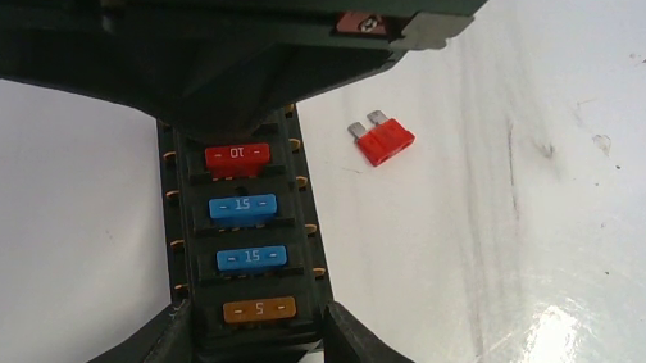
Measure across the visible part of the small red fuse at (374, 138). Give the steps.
Physical span ≈ 1.7 cm
Edges: (359, 148), (398, 123)
Span in pixels = √((398 − 359)² + (148 − 123)²) = 46 px
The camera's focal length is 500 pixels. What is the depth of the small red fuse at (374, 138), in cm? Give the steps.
Depth = focal length × physical span ÷ span in pixels = 500 × 1.7 ÷ 46 = 18.5 cm
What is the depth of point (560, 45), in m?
0.21
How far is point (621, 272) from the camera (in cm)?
17.6
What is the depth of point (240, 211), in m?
0.14
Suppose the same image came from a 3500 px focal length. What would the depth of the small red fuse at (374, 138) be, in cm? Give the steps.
Depth = focal length × physical span ÷ span in pixels = 3500 × 1.7 ÷ 46 = 129.3 cm
